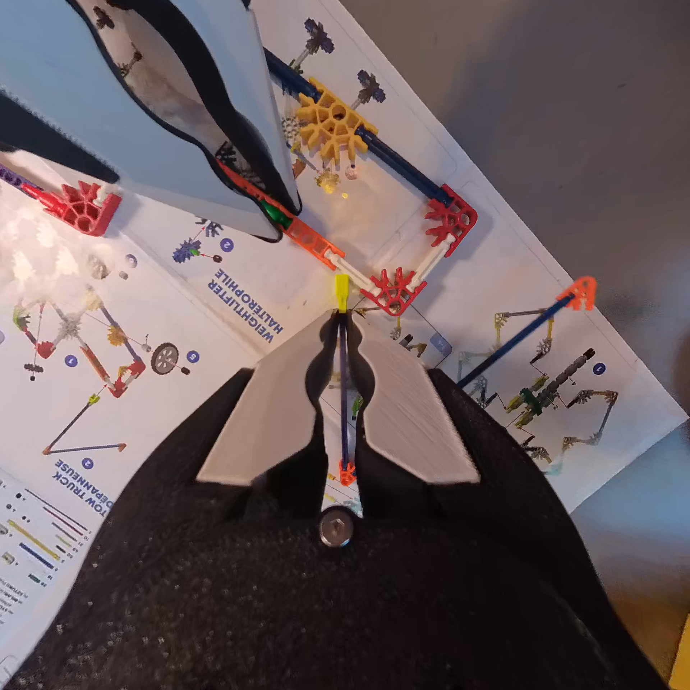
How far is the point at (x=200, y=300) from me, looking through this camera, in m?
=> 0.152 metres.
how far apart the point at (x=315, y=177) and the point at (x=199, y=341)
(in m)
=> I'd say 0.103 metres.
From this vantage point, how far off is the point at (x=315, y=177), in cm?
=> The camera is 14.2 centimetres from the point at (x=315, y=177).
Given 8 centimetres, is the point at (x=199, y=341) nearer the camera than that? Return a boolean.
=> False
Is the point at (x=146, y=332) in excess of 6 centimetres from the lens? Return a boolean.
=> True
